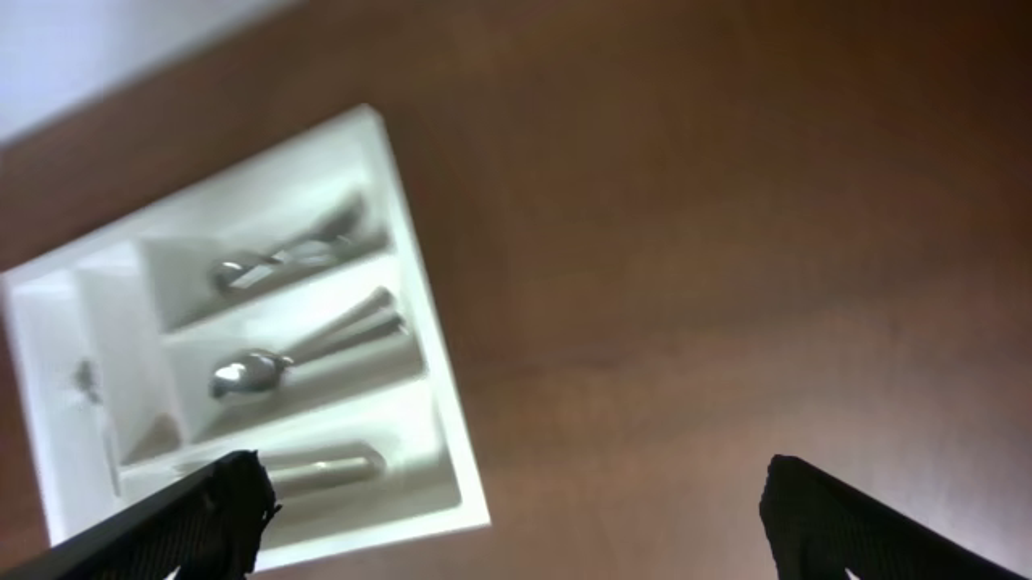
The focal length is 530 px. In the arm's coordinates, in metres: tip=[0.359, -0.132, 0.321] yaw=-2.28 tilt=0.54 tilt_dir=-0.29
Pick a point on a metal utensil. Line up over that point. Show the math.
Metal utensil: at (249, 372)
Going straight down, the gripper lands at: (611, 358)
Gap right in the image ≈ -0.321 m
Gap up in the image ≈ -0.021 m
Image right, in the arm's axes = (cos(yaw), sin(yaw)) = (cos(-2.28), sin(-2.28)) = (-0.651, -0.759)
Image up, in the arm's axes = (-sin(yaw), cos(yaw)) = (0.759, -0.651)
Move = gap right × image right + gap up × image up = -0.321 × (-0.651, -0.759) + (-0.021) × (0.759, -0.651) = (0.193, 0.257) m
Target = tip + move = (0.359, -0.132) + (0.193, 0.257) = (0.552, 0.125) m
Distance to move = √(0.193² + 0.257²) = 0.321 m
Lined up already (within 0.02 m)? 0.321 ≥ 0.02, so no
